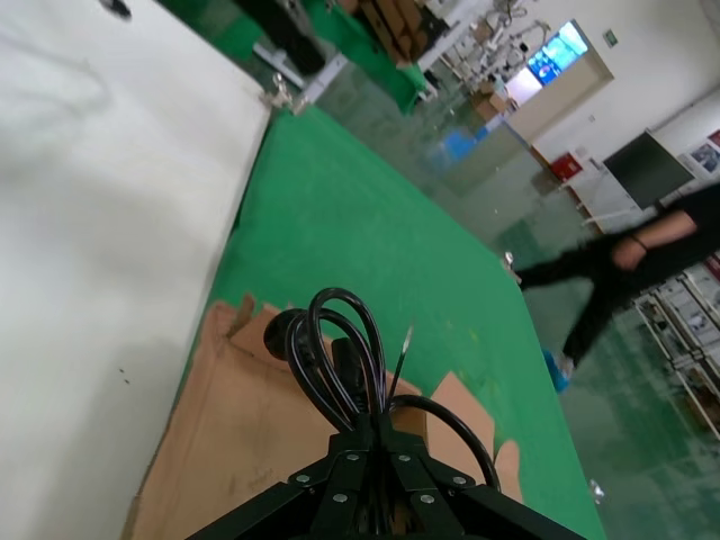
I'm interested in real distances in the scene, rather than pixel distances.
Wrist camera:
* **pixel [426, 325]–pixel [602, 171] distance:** 724.1 cm.
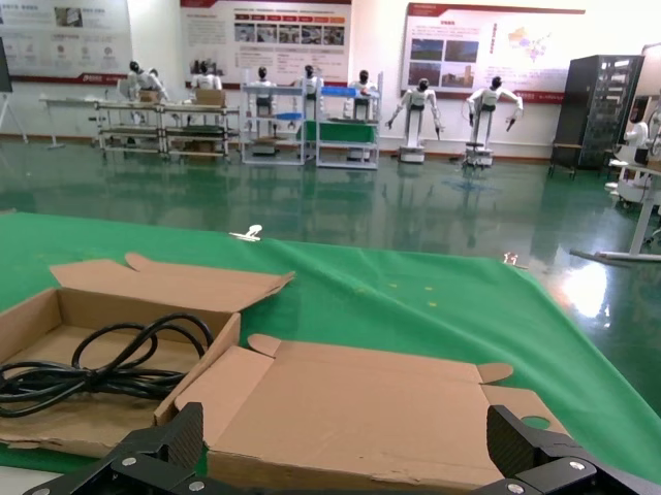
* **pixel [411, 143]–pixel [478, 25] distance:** 180.6 cm.
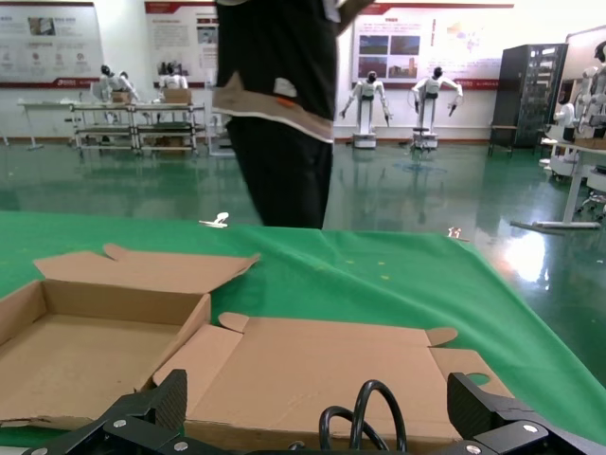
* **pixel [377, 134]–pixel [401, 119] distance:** 43.5 cm.
